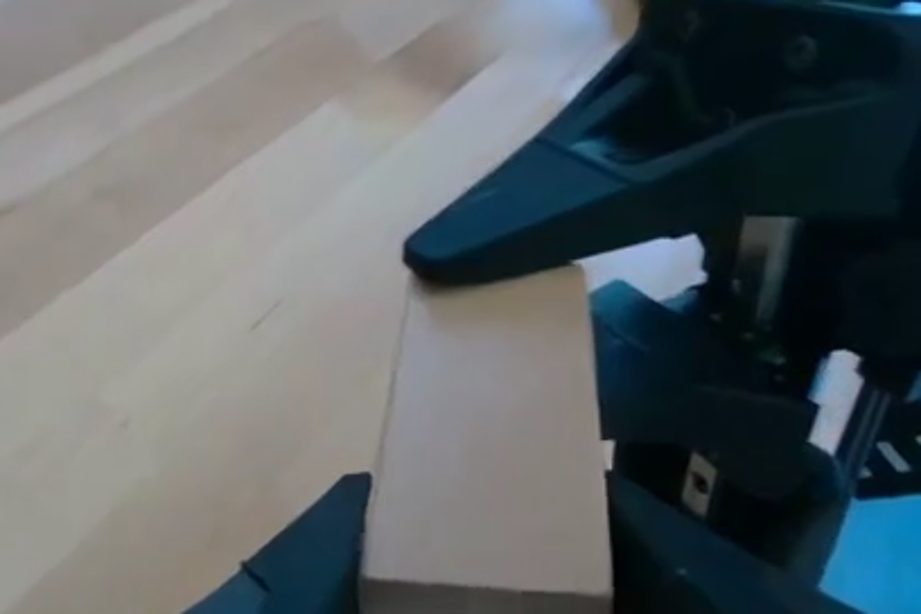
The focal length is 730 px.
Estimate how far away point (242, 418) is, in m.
0.384
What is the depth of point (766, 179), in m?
0.124
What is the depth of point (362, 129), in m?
0.469
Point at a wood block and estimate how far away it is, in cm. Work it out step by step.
Position in the image: (488, 538)
Endpoints: (375, 481), (601, 481)
Span in pixels = 601 − 375 = 226 px
True span ≈ 2.8 cm
Distance = focal length × true span ÷ span in pixels = 730 × 2.8 ÷ 226 = 9.0 cm
